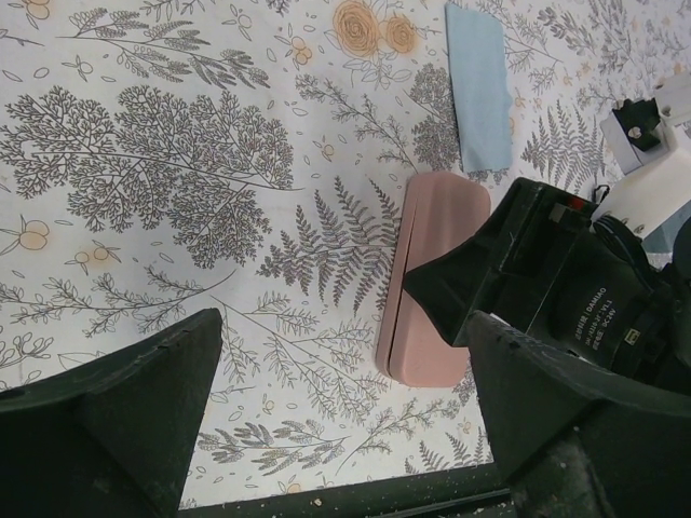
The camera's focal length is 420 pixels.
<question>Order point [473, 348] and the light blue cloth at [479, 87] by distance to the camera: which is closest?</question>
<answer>point [473, 348]</answer>
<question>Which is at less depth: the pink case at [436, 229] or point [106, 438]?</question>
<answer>point [106, 438]</answer>
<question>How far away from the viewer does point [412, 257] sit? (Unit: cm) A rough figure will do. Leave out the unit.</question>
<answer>31</answer>
